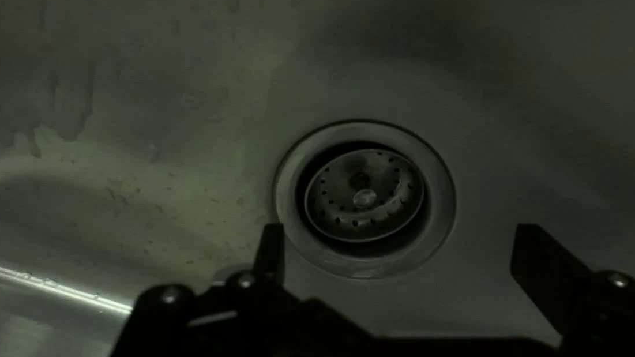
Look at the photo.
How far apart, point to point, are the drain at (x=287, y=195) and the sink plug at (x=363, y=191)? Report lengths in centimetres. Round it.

5 cm

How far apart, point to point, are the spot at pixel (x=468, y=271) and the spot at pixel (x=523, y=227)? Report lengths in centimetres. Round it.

14 cm

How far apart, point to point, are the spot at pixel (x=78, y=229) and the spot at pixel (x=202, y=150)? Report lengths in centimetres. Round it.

12 cm

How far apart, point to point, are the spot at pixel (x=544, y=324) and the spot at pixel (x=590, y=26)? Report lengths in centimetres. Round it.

20 cm

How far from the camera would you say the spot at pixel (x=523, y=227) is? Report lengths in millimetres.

154 mm

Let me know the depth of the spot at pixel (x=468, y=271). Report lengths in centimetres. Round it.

28 cm

